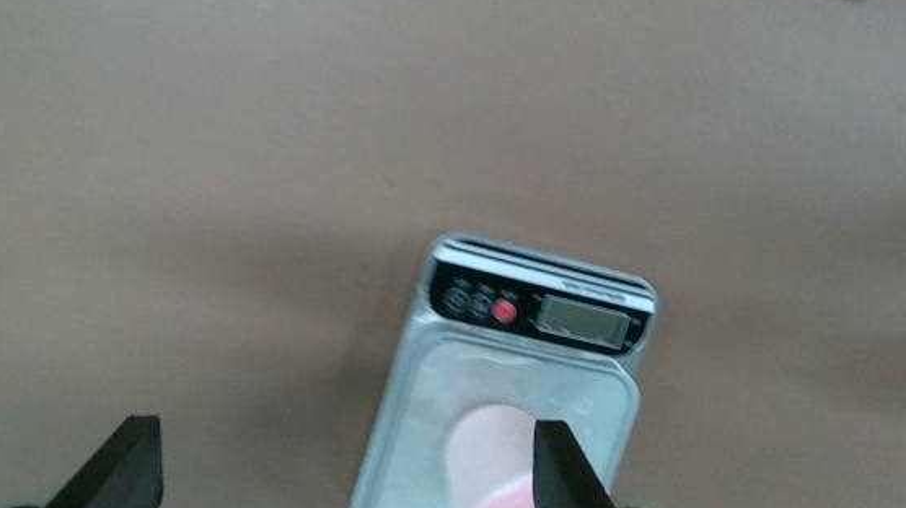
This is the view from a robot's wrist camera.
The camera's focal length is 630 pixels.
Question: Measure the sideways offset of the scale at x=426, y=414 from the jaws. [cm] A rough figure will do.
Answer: 3 cm right to line up with the scale at x=426, y=414.

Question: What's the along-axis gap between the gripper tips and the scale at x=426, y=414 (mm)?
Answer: Still 187 mm.

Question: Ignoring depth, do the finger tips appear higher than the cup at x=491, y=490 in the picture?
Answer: Yes.

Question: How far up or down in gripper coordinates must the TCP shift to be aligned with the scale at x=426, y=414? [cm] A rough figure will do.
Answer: For the arm to point straight at the scale at x=426, y=414, its up/down shift in gripper coordinates is 8 cm down.

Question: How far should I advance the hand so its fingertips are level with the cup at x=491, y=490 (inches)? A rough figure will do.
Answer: Around 4 in forward.

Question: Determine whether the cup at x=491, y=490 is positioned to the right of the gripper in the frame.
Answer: Yes

